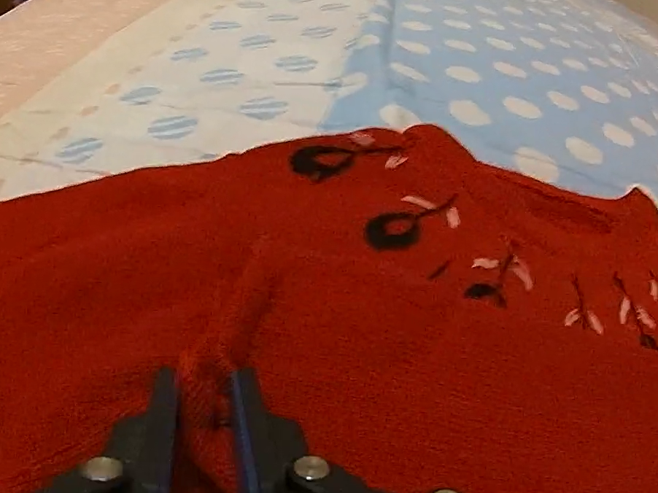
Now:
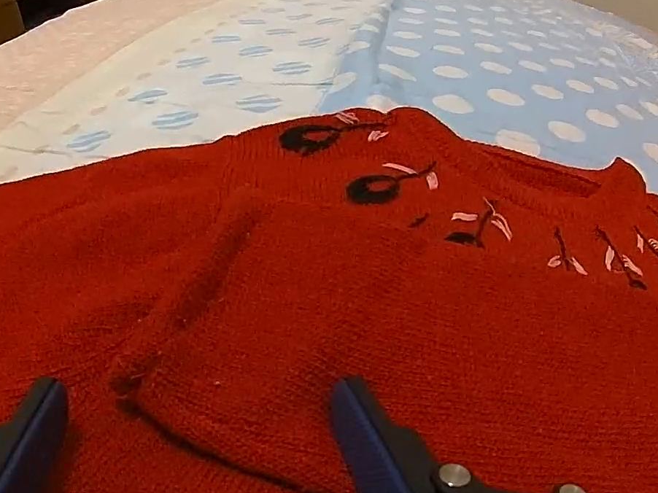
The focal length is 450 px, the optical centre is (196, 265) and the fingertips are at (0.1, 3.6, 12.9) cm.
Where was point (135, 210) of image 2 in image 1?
[135, 248]
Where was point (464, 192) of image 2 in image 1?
[484, 231]
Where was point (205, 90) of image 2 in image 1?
[204, 89]
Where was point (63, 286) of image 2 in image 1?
[60, 345]
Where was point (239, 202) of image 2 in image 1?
[262, 260]
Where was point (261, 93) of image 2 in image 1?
[265, 95]
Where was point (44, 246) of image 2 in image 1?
[38, 291]
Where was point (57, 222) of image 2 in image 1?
[49, 259]
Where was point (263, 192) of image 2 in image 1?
[285, 246]
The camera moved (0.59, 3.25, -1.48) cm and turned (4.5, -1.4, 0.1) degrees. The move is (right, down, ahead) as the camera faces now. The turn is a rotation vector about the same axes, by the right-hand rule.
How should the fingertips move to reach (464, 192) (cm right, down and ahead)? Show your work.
Same point in image 1: (484, 231)
Lens distortion: too large to triangulate
Estimated depth ≈ 17.5 cm
Right of the camera ≈ 12.1 cm
Down from the camera ≈ -3.3 cm
Offset = (right, down, depth) - fingertips = (12.1, -3.3, 17.5) - (0.1, 3.6, 12.9) = (12.0, -6.9, 4.6) cm
Would closing now pinch that exact spot? no
